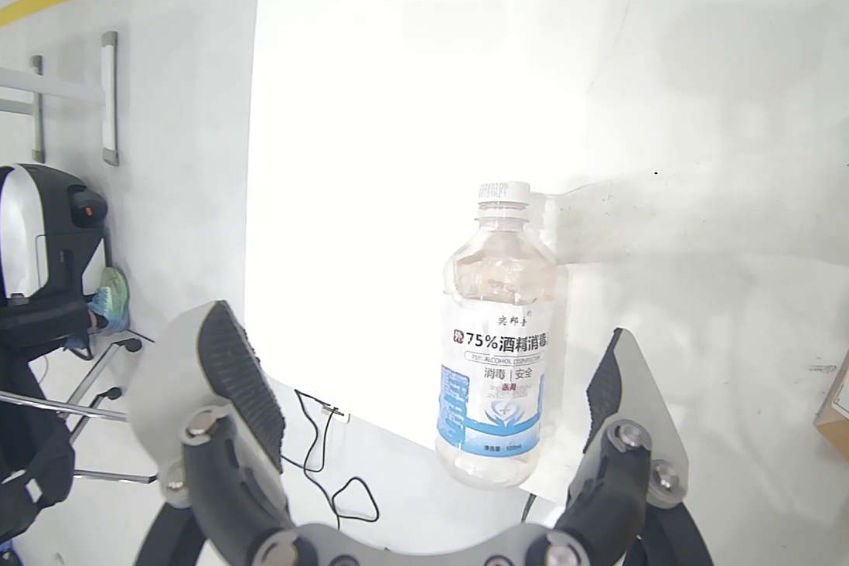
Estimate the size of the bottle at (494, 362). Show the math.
Physical span ≈ 17.4 cm
Edges: (488, 488), (504, 181)
Apparent span = √((504 − 488)² + (488 − 181)²) = 307 px
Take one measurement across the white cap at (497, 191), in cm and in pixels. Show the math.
Physical span ≈ 2.7 cm
Edges: (479, 191), (529, 193)
Apparent span = √((529 − 479)² + (193 − 191)²) = 50 px
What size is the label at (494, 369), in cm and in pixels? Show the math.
Physical span ≈ 8.9 cm
Edges: (490, 456), (498, 302)
Apparent span = √((498 − 490)² + (456 − 302)²) = 154 px
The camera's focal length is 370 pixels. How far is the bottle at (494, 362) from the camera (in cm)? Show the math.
Distance = focal length × physical span ÷ apparent span = 370 × 17.4 ÷ 307 = 21.0 cm
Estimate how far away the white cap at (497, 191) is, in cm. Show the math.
Distance = focal length × physical span ÷ apparent span = 370 × 2.7 ÷ 50 = 20.0 cm
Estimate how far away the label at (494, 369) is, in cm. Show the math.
Distance = focal length × physical span ÷ apparent span = 370 × 8.9 ÷ 154 = 21.4 cm
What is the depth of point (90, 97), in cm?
125.3
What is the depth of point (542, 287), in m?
0.204
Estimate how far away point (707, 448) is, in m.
0.217
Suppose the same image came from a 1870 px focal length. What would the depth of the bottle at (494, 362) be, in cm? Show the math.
Distance = focal length × physical span ÷ apparent span = 1870 × 17.4 ÷ 307 = 106.0 cm
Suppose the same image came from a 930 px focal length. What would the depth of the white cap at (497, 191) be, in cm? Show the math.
Distance = focal length × physical span ÷ apparent span = 930 × 2.7 ÷ 50 = 50.2 cm
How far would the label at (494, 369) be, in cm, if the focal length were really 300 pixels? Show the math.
Distance = focal length × physical span ÷ apparent span = 300 × 8.9 ÷ 154 = 17.3 cm
